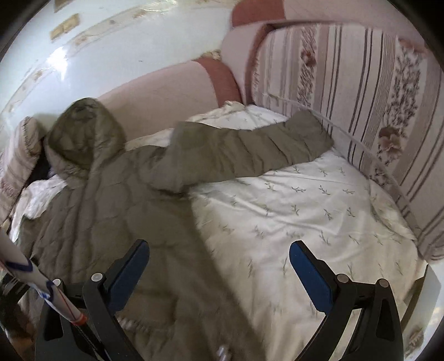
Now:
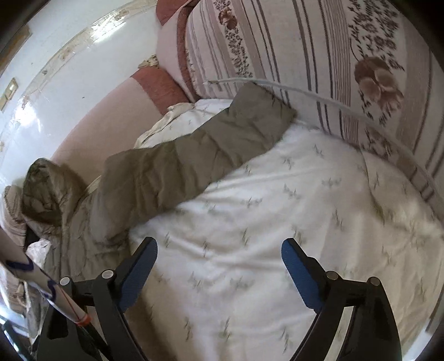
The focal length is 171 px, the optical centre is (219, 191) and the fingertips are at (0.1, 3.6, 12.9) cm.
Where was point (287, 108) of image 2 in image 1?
[329, 138]
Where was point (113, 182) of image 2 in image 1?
[193, 142]
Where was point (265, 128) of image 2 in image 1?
[311, 146]
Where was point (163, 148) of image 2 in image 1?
[231, 133]
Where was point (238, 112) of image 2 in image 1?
[292, 128]
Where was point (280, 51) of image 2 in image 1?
[338, 100]
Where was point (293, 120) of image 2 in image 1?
[330, 147]
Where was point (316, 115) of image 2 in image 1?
[347, 149]
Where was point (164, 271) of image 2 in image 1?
[229, 223]
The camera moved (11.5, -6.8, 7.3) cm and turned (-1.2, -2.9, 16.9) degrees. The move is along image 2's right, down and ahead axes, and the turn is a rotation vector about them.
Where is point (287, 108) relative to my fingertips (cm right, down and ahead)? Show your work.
Same point in image 1: (329, 138)
Lens distortion: too large to triangulate
Depth ≈ 23.5 cm
Right of the camera ≈ 10.9 cm
Down from the camera ≈ -13.1 cm
From the fingertips = (right, down, depth) − fingertips = (10.9, -13.1, 23.5) − (0.1, 3.6, 12.9) = (10.8, -16.7, 10.6) cm
Between the fingers? no
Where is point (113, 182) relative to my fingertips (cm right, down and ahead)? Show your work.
Same point in image 1: (193, 142)
Lens distortion: too large to triangulate
Depth ≈ 24.7 cm
Right of the camera ≈ -17.8 cm
Down from the camera ≈ -1.5 cm
From the fingertips = (right, down, depth) − fingertips = (-17.8, -1.5, 24.7) − (0.1, 3.6, 12.9) = (-17.9, -5.1, 11.8) cm
Between the fingers? no
